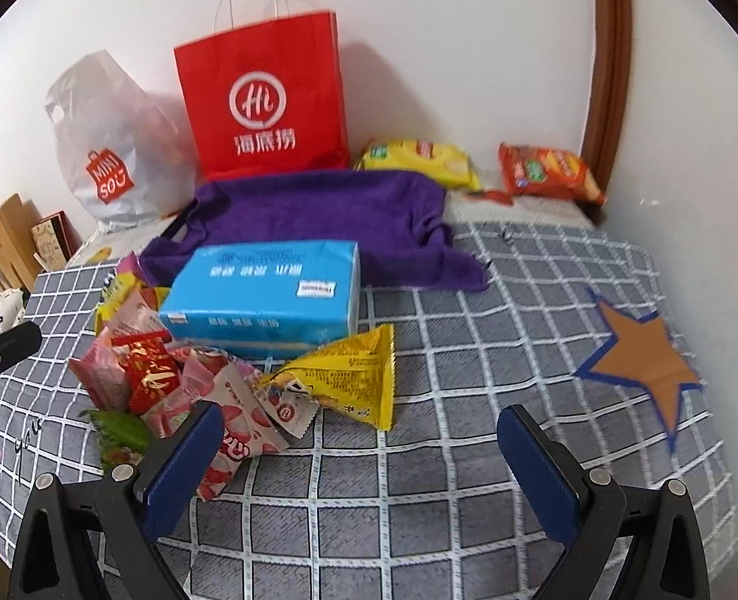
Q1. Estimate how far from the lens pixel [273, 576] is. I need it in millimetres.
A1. I'd say 133mm.

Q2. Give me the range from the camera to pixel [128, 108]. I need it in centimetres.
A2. That's 31.4cm.

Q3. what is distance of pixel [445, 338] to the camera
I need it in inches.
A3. Estimated at 10.2in.

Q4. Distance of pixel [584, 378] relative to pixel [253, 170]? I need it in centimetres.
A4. Straight line: 48.9cm.

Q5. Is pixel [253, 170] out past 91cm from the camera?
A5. No

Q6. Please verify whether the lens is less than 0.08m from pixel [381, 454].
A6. No

